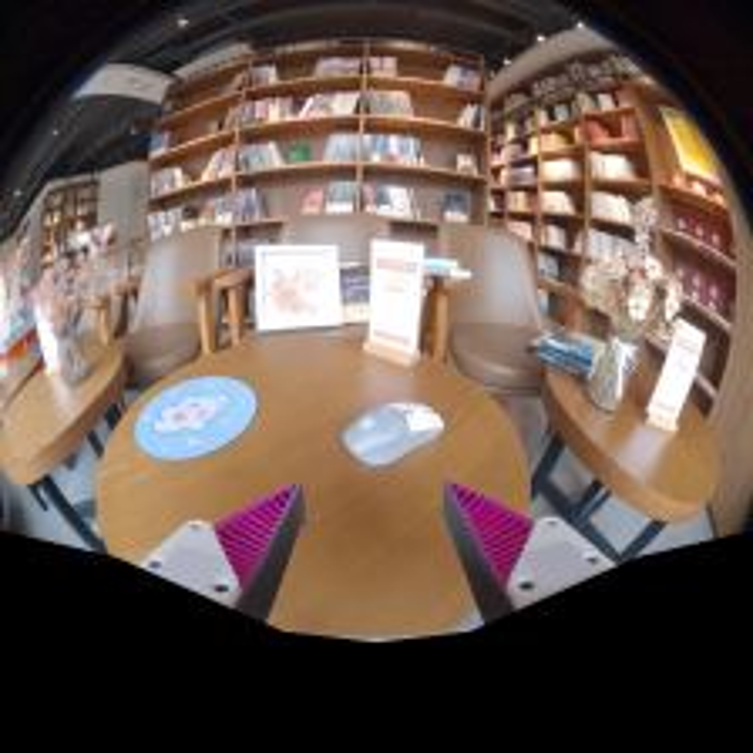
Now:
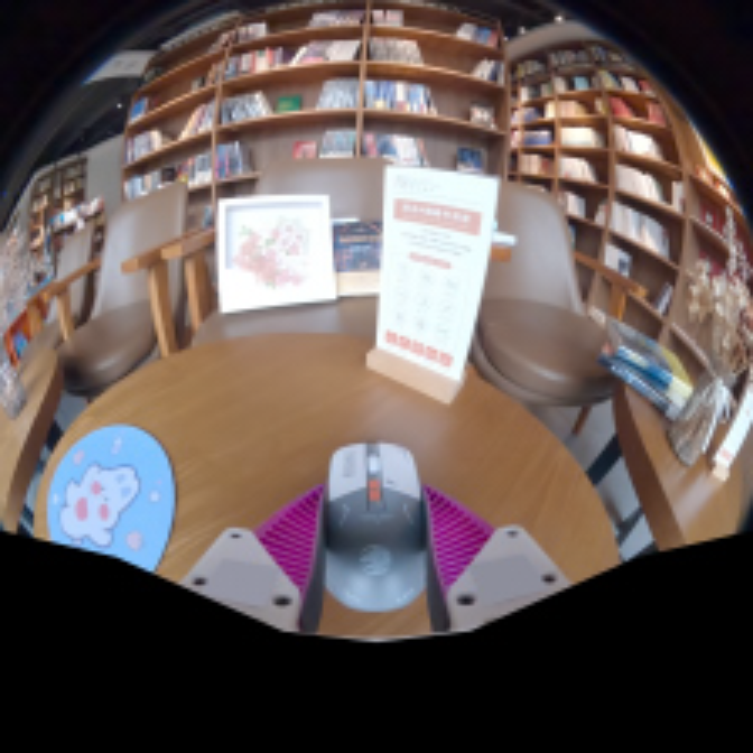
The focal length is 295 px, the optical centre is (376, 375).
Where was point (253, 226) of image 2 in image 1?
[281, 268]
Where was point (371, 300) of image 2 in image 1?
[369, 325]
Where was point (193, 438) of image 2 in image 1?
[265, 379]
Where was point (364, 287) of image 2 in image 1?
[362, 315]
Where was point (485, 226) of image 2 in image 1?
[419, 269]
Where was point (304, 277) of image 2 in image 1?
[319, 307]
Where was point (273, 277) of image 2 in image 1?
[297, 307]
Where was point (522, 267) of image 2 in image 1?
[490, 296]
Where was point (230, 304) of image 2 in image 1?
[265, 324]
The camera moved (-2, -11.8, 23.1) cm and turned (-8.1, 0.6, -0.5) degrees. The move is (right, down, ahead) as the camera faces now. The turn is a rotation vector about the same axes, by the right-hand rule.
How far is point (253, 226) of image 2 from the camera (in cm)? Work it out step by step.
Same point in image 1: (281, 268)
Lens distortion: too large to triangulate
Depth by eye ~ 60.9 cm
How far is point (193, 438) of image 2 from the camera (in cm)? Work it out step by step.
Same point in image 1: (265, 379)
Lens distortion: too large to triangulate
Depth by eye ~ 23.0 cm
